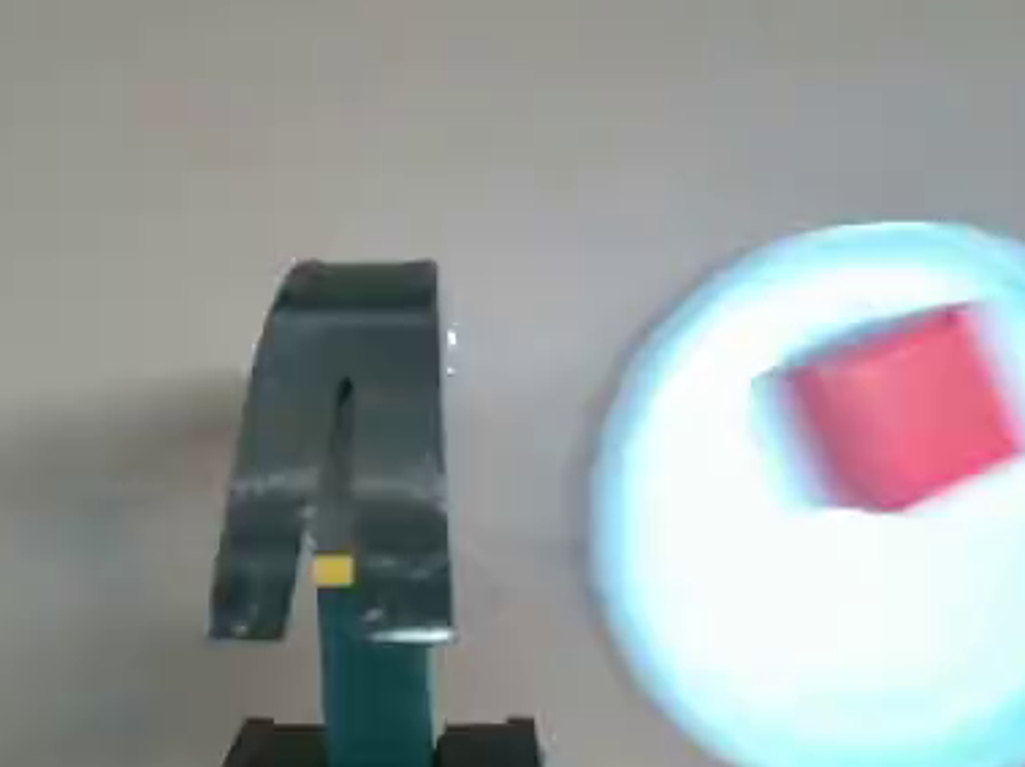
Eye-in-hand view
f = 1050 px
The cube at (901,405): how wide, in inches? roughly 2.4 in
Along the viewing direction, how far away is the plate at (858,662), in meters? It's 0.344 m away.
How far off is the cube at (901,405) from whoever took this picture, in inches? Looks like 11.8 in.
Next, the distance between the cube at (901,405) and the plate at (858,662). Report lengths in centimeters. 9.5 cm or so.
